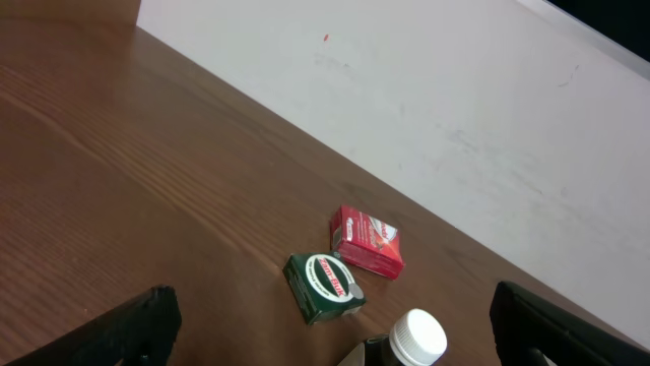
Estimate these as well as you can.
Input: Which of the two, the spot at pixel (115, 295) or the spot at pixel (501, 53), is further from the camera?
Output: the spot at pixel (501, 53)
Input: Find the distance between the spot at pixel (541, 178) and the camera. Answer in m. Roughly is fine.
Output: 0.56 meters
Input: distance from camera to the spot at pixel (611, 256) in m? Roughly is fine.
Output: 0.58 meters
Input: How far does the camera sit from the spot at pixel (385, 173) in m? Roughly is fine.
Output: 0.63 meters
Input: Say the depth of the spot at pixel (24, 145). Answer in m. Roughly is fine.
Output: 0.30 meters
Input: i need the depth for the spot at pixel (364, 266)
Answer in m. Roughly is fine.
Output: 0.39 meters
